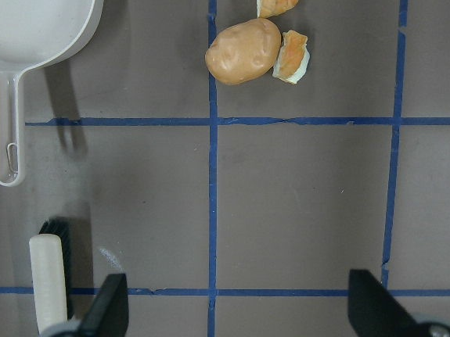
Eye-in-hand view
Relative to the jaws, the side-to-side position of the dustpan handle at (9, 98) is 23.5 centimetres to the left.
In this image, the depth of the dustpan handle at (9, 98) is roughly 40.5 centimetres.
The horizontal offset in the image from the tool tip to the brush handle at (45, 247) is 21.2 centimetres to the left.
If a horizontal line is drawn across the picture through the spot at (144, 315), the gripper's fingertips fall above it.
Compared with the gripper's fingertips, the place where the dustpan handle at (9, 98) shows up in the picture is higher.
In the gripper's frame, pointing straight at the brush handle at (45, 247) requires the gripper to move down.
